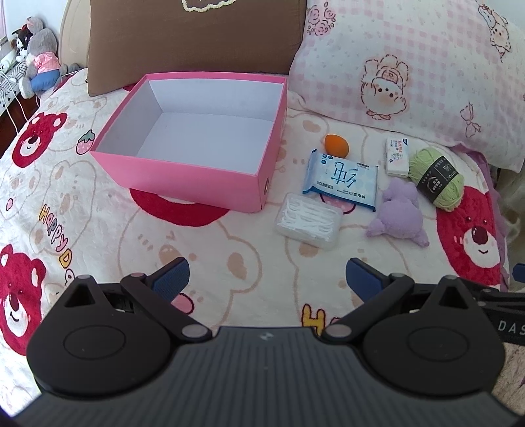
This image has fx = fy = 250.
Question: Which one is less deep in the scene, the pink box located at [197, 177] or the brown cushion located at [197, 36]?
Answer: The pink box.

